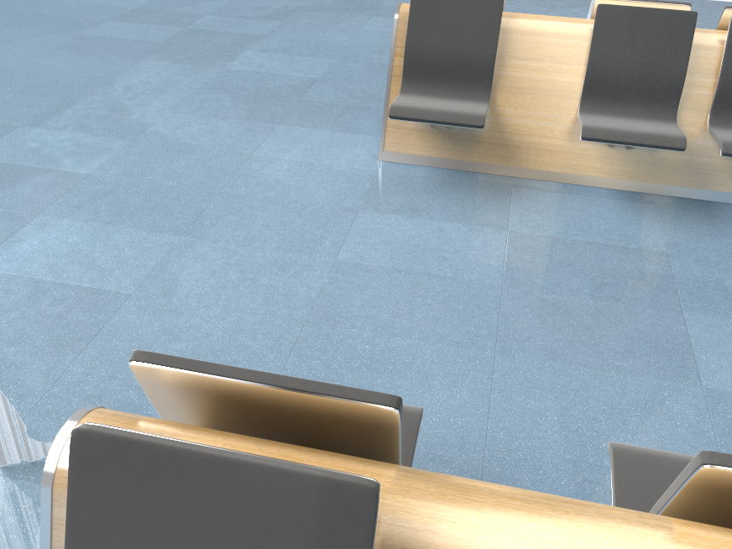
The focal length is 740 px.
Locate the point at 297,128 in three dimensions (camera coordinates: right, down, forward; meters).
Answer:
(-0.43, -0.91, 4.62)

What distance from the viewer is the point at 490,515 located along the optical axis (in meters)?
1.18

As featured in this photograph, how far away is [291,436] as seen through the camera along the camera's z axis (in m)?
1.42

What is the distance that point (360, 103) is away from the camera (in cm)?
505

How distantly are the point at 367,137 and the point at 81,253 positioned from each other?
1.95 meters

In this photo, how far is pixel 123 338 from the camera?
2779 mm

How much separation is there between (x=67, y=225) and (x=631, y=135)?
108 inches

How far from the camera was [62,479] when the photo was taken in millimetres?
1250

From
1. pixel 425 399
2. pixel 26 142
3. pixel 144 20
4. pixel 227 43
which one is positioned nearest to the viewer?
pixel 425 399

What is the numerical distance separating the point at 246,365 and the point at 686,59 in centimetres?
275

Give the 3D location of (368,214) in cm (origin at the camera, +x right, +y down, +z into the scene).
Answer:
(1, -30, 370)

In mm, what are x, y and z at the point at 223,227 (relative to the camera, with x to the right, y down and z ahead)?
(-678, -226, 3532)

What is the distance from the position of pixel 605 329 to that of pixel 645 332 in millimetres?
155

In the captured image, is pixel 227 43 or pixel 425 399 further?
pixel 227 43

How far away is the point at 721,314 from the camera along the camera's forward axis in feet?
10.1

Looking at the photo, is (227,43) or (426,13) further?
(227,43)

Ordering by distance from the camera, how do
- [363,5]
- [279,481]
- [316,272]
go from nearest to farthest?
[279,481]
[316,272]
[363,5]

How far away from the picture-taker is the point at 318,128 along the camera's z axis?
183 inches

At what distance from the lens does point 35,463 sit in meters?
2.25

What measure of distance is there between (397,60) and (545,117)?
2.85ft

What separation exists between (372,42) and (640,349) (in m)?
4.28

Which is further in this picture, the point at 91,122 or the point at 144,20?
the point at 144,20

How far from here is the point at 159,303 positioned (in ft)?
9.78
